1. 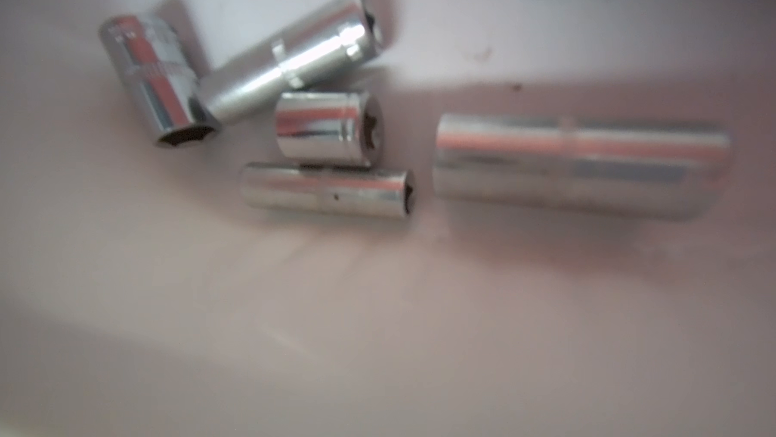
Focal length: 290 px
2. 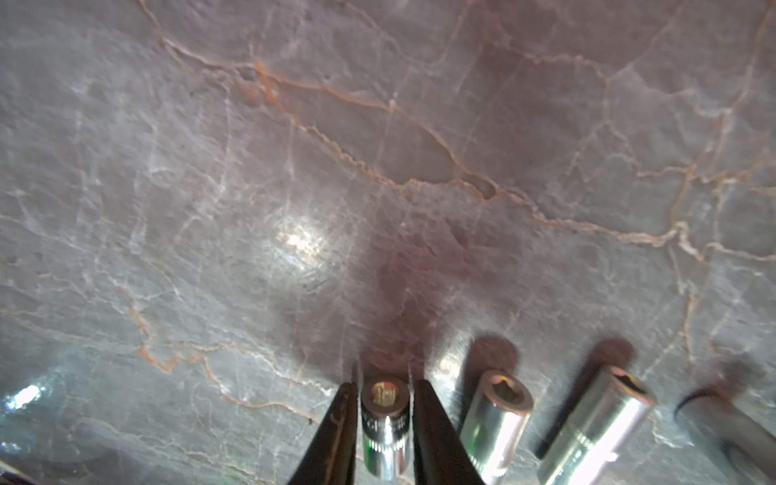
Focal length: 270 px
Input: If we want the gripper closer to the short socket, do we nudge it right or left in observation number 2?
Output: right
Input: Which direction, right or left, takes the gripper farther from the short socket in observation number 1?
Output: right
